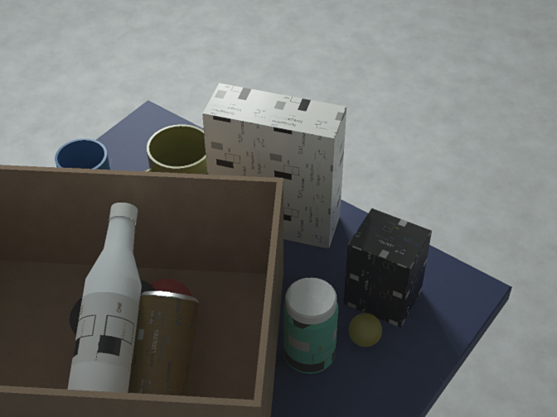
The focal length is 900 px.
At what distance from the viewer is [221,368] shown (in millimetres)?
1049

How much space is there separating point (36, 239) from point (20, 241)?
0.022 meters

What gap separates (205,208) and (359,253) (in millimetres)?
189

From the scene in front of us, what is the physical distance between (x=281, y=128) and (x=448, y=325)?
1.036ft

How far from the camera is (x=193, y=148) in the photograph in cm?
123.6

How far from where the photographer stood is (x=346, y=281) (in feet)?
3.552

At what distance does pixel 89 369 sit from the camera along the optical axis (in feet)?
2.938

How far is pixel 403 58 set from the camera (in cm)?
254.4

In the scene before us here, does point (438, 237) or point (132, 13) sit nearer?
point (438, 237)

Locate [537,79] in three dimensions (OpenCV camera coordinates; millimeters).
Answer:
(718, -360, 2477)

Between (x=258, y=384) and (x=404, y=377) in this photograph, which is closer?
(x=258, y=384)

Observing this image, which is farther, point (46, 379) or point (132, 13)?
point (132, 13)

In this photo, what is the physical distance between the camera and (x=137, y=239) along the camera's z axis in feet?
3.661

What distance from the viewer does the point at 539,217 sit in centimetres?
211.7

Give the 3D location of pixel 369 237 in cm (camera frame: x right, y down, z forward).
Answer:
(10.5, 3.3, 104.1)

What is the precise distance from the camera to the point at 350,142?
7.549 ft

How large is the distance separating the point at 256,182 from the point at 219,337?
19.8 cm
